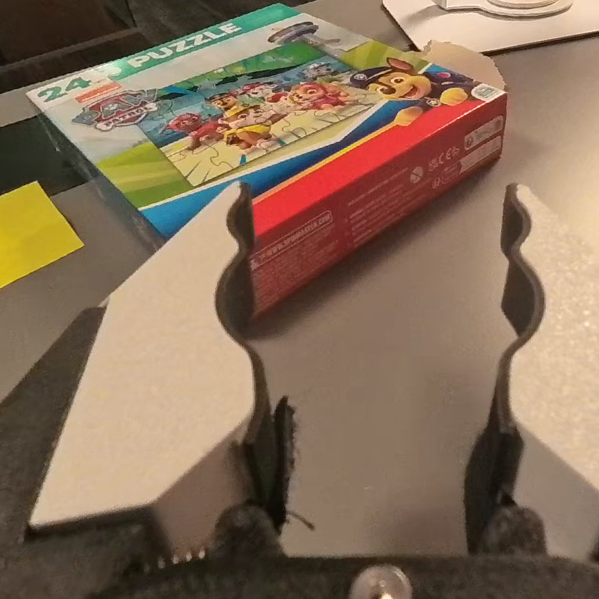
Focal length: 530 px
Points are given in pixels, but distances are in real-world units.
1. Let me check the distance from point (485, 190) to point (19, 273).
Approximately 9.2 in.
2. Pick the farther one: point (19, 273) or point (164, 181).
Probably point (19, 273).
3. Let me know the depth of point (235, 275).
It's 4.1 in away.
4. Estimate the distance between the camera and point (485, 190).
It's roughly 10.2 in from the lens.
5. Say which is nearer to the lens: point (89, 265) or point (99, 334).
Pretty sure it's point (99, 334).
